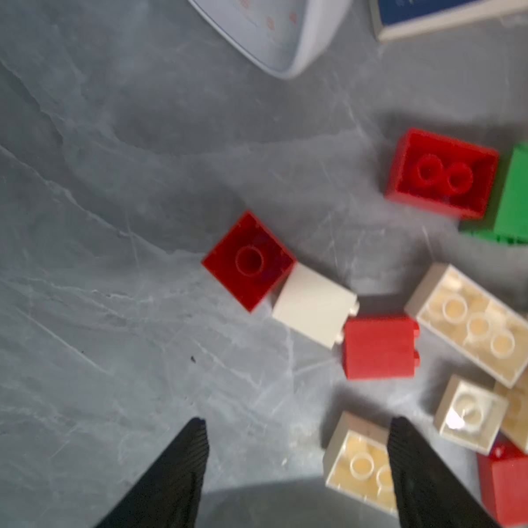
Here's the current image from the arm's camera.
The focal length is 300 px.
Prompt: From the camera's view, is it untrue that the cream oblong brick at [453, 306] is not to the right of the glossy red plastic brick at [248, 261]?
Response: Yes

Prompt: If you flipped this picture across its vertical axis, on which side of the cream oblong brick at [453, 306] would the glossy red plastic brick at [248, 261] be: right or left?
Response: Right

